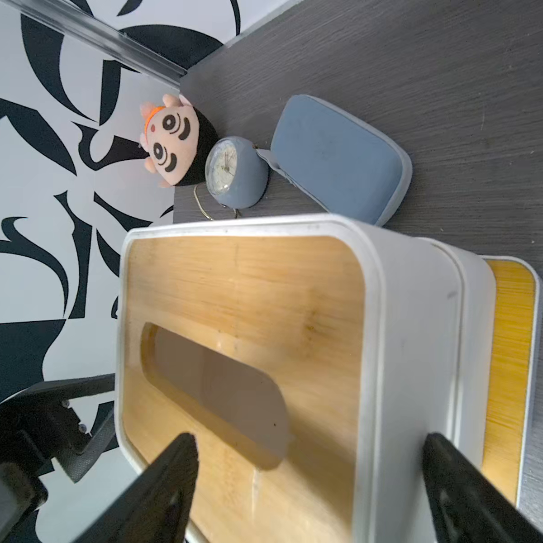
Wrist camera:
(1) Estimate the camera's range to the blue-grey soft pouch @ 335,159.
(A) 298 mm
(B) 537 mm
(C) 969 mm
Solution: (A) 298 mm
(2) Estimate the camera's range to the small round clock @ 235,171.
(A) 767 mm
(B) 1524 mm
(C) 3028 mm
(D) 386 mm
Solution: (D) 386 mm
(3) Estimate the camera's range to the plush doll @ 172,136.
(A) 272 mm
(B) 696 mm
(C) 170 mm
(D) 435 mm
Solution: (D) 435 mm
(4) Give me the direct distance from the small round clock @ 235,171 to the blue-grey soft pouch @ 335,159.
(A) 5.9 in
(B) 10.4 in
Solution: (A) 5.9 in
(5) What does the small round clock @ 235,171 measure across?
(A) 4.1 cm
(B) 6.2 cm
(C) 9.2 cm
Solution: (C) 9.2 cm
